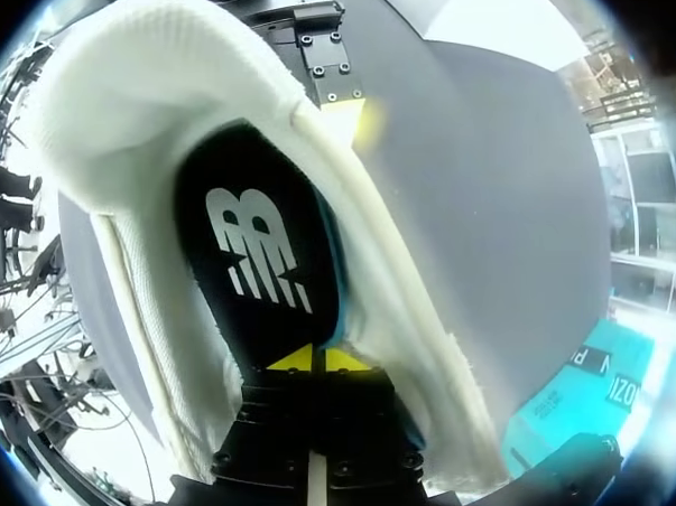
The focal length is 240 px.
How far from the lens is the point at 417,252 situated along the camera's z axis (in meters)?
0.137

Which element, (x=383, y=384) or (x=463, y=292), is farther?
(x=463, y=292)

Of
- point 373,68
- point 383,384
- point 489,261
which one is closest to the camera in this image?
point 383,384

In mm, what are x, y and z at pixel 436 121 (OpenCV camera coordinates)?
(68, -89, 133)

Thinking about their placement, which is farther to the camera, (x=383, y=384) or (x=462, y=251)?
(x=462, y=251)

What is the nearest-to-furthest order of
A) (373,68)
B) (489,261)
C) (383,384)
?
(383,384), (373,68), (489,261)

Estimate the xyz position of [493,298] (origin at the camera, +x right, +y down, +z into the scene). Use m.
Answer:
(0.119, 0.033, 0.149)

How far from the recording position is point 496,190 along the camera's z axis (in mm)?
143

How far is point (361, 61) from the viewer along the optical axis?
0.123 metres

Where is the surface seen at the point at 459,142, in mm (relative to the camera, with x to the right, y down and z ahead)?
(85, -76, 136)

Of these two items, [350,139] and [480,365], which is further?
[480,365]

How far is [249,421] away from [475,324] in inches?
6.26

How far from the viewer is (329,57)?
8.2cm

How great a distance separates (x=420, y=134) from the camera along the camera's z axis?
0.433 ft

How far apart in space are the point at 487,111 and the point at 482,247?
0.371 ft

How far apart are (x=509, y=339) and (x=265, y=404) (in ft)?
0.655

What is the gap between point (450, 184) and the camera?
0.137 m

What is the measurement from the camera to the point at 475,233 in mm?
142

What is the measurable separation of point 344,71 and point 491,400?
0.282 m

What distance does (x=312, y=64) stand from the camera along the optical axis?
0.082 m

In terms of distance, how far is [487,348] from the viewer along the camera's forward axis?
15.3 centimetres

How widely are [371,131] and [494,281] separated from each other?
0.136 metres

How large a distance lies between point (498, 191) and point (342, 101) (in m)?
0.133
